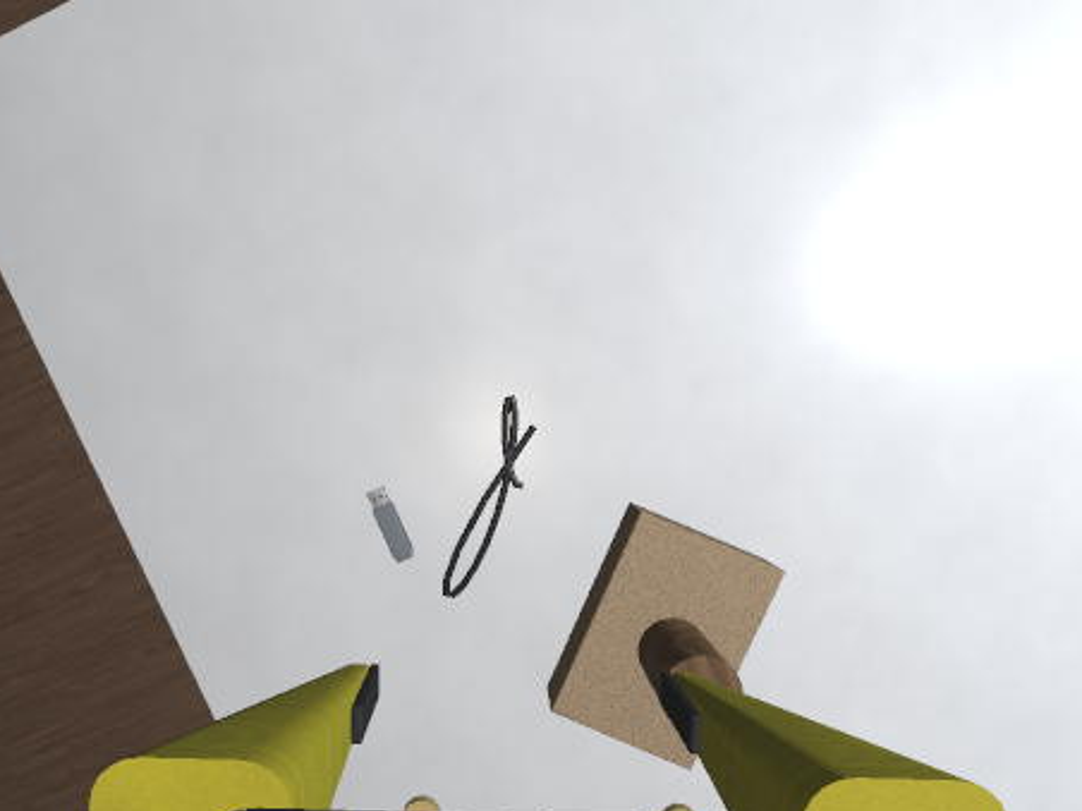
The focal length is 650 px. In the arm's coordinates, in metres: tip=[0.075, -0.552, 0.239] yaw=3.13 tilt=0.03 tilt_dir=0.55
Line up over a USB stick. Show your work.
USB stick: pixel (391, 525)
Where the gripper would land: (509, 499)
Gap right in the picture ≈ -0.081 m
Gap up in the picture ≈ -0.019 m
Picture right, in the arm's axes = (cos(yaw), sin(yaw)) = (cos(3.13), sin(3.13)) = (-1.000, 0.012)
Picture up, in the arm's axes = (-sin(yaw), cos(yaw)) = (-0.012, -1.000)
Move = gap right · picture right + gap up · picture up = -0.081 · (-1.000, 0.012) + (-0.019) · (-0.012, -1.000) = (0.081, 0.018) m
Target = tip + move = (0.075, -0.552) + (0.081, 0.018) = (0.156, -0.534) m
Length of the move = √(0.081² + 0.018²) = 0.083 m
Lined up to begin with (within 0.02 m)? 0.083 ≥ 0.02, so no
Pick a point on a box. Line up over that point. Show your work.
Box: pixel (640, 596)
Where the gripper would land: (509, 499)
Gap right in the picture ≈ 0.085 m
Gap up in the picture ≈ -0.055 m
Picture right, in the arm's axes = (cos(yaw), sin(yaw)) = (cos(3.13), sin(3.13)) = (-1.000, 0.012)
Picture up, in the arm's axes = (-sin(yaw), cos(yaw)) = (-0.012, -1.000)
Move = gap right · picture right + gap up · picture up = 0.085 · (-1.000, 0.012) + (-0.055) · (-0.012, -1.000) = (-0.084, 0.056) m
Target = tip + move = (0.075, -0.552) + (-0.084, 0.056) = (-0.009, -0.496) m
Length of the move = √((-0.084)² + 0.056²) = 0.101 m
Lined up to begin with (within 0.02 m)? 0.101 ≥ 0.02, so no
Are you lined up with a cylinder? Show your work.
Cylinder: pixel (683, 654)
Where the gripper would land: (509, 499)
Gap right in the picture ≈ 0.097 m
Gap up in the picture ≈ -0.070 m
Picture right, in the arm's axes = (cos(yaw), sin(yaw)) = (cos(3.13), sin(3.13)) = (-1.000, 0.012)
Picture up, in the arm's axes = (-sin(yaw), cos(yaw)) = (-0.012, -1.000)
Move = gap right · picture right + gap up · picture up = 0.097 · (-1.000, 0.012) + (-0.070) · (-0.012, -1.000) = (-0.096, 0.071) m
Target = tip + move = (0.075, -0.552) + (-0.096, 0.071) = (-0.021, -0.481) m
Length of the move = √((-0.096)² + 0.071²) = 0.119 m
Lined up (within 0.02 m)? 0.119 ≥ 0.02, so no
